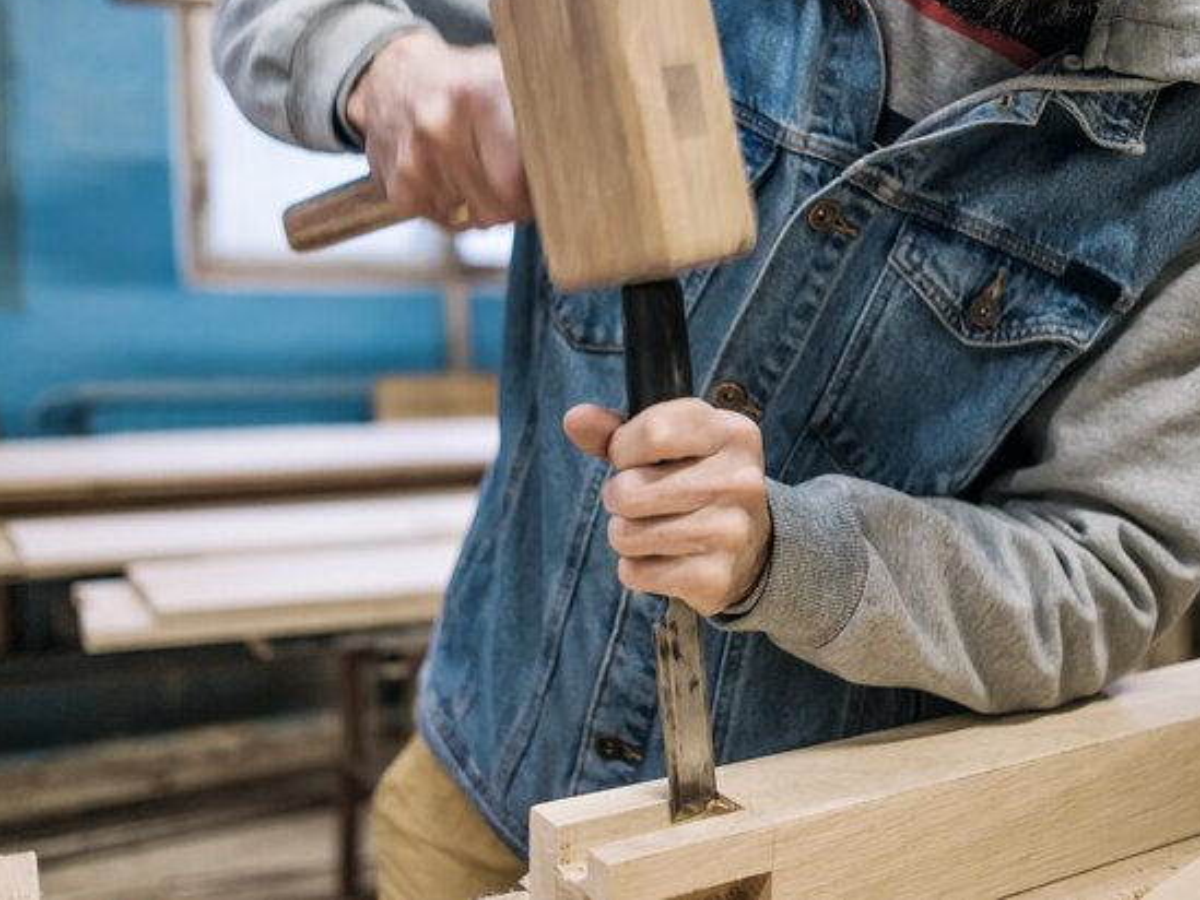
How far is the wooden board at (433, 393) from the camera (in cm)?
372.5
